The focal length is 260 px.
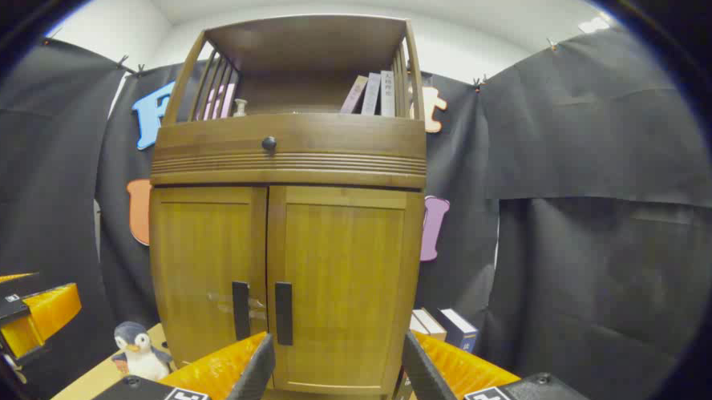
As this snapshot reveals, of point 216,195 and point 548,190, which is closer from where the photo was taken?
point 216,195

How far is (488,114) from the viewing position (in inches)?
45.77

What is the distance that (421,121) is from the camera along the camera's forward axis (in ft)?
1.559

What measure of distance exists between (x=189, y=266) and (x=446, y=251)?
101.1 cm

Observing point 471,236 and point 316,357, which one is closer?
point 316,357

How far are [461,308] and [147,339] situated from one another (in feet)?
4.150

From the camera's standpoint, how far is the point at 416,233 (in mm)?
444

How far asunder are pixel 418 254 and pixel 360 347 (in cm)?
24.2

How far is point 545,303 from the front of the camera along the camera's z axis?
0.652 metres

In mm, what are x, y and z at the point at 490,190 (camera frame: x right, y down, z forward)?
(646, -74, 1116)

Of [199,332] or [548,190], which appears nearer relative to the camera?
[199,332]

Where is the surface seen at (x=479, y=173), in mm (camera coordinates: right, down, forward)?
(610, -166, 1159)

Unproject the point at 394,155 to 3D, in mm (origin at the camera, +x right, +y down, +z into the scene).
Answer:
(71, -92, 457)

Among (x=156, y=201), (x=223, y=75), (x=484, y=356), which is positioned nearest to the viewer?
(x=156, y=201)

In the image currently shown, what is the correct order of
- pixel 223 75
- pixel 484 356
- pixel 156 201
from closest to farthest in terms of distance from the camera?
1. pixel 156 201
2. pixel 223 75
3. pixel 484 356

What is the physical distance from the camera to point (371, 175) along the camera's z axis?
17.60 inches

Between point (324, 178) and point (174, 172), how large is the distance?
0.301 m

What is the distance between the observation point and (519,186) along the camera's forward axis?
0.908 metres

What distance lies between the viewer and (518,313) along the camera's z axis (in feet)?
2.651

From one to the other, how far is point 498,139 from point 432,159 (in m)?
0.373

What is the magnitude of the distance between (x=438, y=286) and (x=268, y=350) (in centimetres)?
110.2

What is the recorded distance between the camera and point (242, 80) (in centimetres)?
80.0

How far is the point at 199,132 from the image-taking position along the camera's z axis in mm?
426
